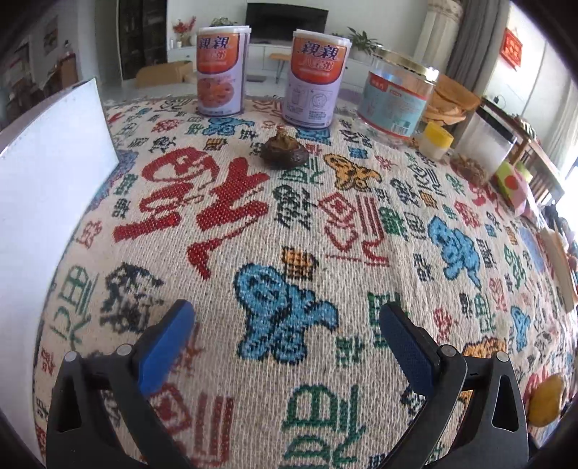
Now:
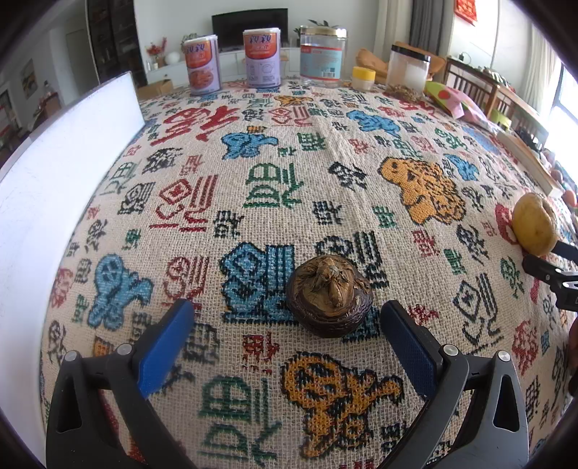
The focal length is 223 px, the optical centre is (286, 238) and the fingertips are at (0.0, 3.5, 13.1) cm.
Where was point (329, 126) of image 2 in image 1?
[411, 273]
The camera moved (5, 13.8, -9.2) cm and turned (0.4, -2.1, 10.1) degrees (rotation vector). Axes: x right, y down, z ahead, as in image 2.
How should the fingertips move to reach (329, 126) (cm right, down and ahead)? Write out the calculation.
Match in image 1: (411, 273)
Lens distortion: too large to triangulate
Depth by eye ≈ 23.1 cm
Right of the camera ≈ 5.0 cm
Down from the camera ≈ -12.9 cm
From the fingertips = (right, down, depth) - fingertips = (5.0, -12.9, 23.1) - (0.0, 3.5, 13.1) = (5.0, -16.4, 10.0) cm
Between the fingers? no
